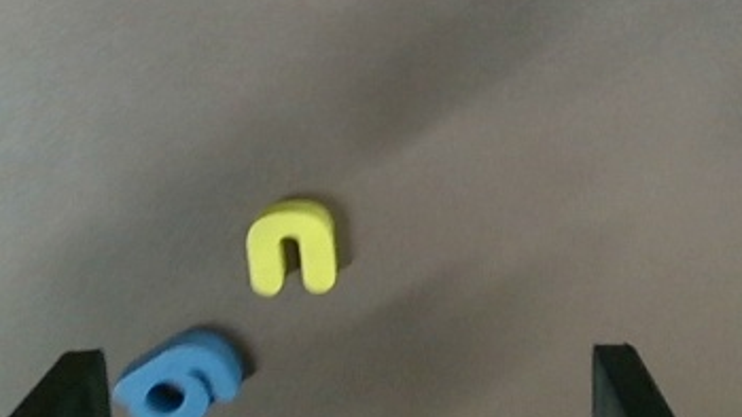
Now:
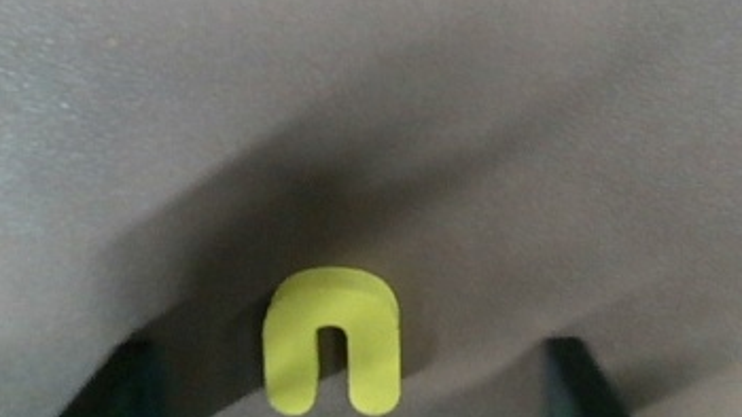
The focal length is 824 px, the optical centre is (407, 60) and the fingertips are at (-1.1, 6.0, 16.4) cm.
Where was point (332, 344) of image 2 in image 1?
[291, 250]
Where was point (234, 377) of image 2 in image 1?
[230, 274]
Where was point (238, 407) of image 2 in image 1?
[234, 293]
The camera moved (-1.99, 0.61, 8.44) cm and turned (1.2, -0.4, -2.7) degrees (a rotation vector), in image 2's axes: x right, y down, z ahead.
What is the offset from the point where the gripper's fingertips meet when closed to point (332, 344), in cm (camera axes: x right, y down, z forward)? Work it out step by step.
Same point in image 1: (291, 250)
Lens distortion: small
Corrected for the turn = (291, 250) rotated by (-1.2, 0.4, 2.7) degrees = (287, 262)
Disparity in y = 262 − 344 = -82 px
Pixels from centre = 262 − 60 = 202 px
Depth = (focal length × move down − pixels from centre × move ahead) ÷ disparity = (824 × 0.61 − 202 × 8.44) ÷ (-82) = (502.64 − 1704.88) ÷ (-82) = -1202.24 ÷ (-82) = 14.7 cm
Right of the camera = (x − centre x) × depth ÷ focal length = (332 − 407) × 14.7 ÷ 824 = -1.3 cm
Down from the camera = (y − centre y) × depth ÷ focal length = (344 − 60) × 14.7 ÷ 824 = 5.1 cm
From the fingertips = (right, down, depth) − fingertips = (-1.3, 5.1, 14.7) − (-1.1, 6.0, 16.4) = (-0.2, -0.9, -1.7) cm
Would the fingertips close on that exact spot? maybe
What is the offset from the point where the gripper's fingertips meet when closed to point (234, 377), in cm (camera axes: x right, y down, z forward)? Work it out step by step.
Same point in image 1: (230, 274)
Lens distortion: small
Corrected for the turn = (230, 274) rotated by (-1.2, 0.4, 2.7) degrees = (225, 284)
Disparity in y = 284 − 377 = -93 px
Pixels from centre = 284 − 60 = 224 px
Depth = (focal length × move down − pixels from centre × move ahead) ÷ disparity = (824 × 0.61 − 224 × 8.44) ÷ (-93) = (502.64 − 1890.56) ÷ (-93) = -1387.92 ÷ (-93) = 14.9 cm
Right of the camera = (x − centre x) × depth ÷ focal length = (234 − 407) × 14.9 ÷ 824 = -3.1 cm
Down from the camera = (y − centre y) × depth ÷ focal length = (377 − 60) × 14.9 ÷ 824 = 5.7 cm
From the fingertips = (right, down, depth) − fingertips = (-3.1, 5.7, 14.9) − (-1.1, 6.0, 16.4) = (-2.0, -0.3, -1.5) cm
Would the fingertips close on that exact spot? maybe
